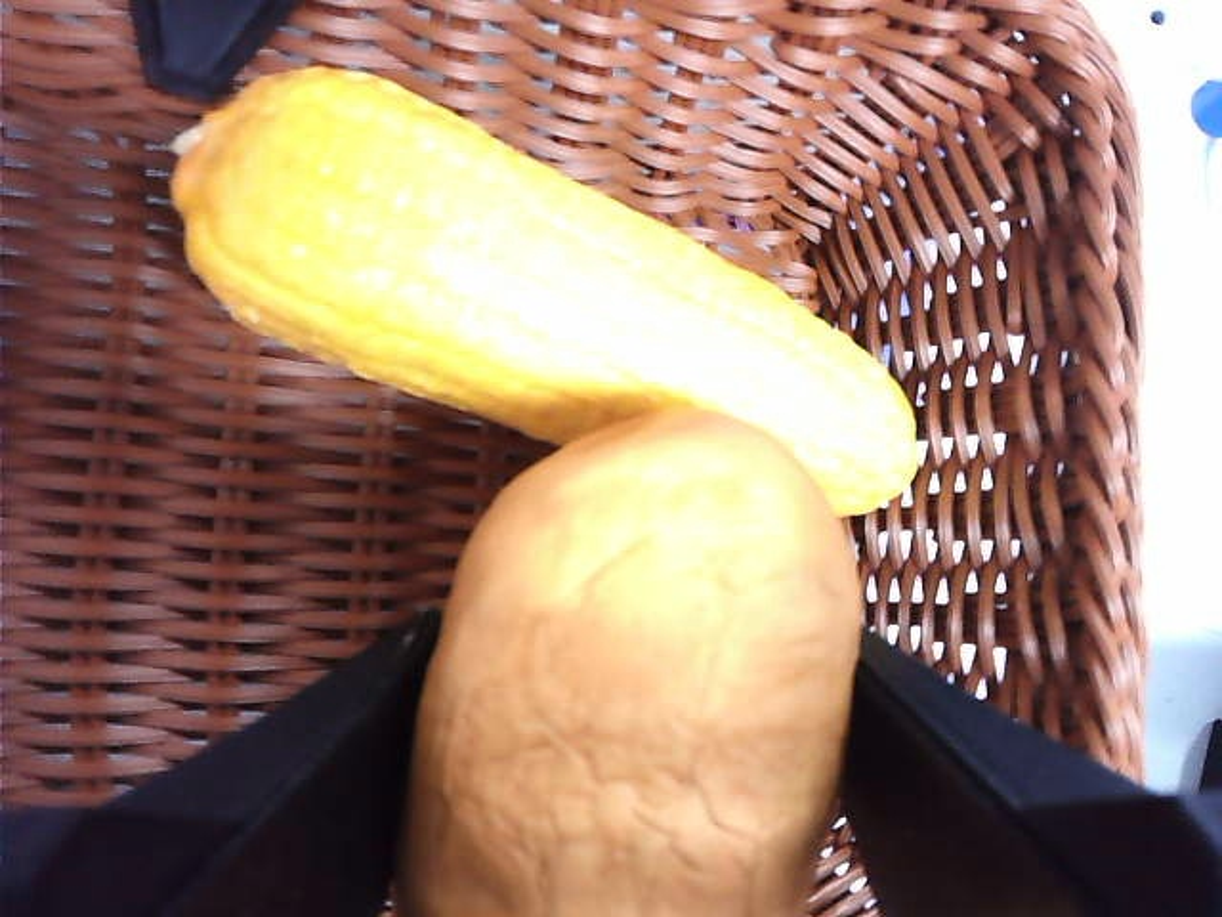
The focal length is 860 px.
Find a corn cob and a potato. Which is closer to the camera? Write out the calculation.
Corn cob: at (514, 285), depth ~ 13.0 cm
Potato: at (642, 669), depth ~ 9.0 cm
Depths: 9.0 < 13.0
Answer: potato
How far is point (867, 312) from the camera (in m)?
0.20
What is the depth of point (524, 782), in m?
0.09
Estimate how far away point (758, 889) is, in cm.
8.9
